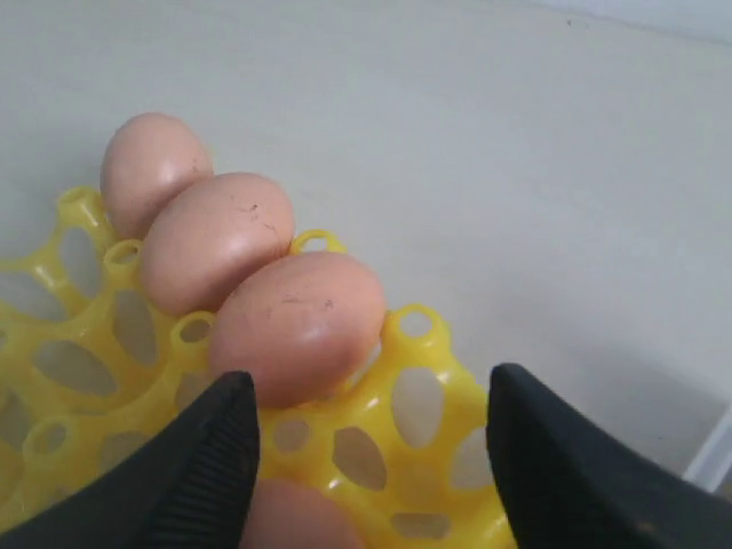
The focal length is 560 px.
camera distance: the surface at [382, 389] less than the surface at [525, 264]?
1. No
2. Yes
2
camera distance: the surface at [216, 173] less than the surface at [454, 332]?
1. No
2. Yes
1
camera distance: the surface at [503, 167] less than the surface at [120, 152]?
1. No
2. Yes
1
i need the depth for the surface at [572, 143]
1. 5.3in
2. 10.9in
2
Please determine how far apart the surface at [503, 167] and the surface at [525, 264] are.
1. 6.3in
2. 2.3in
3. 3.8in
2
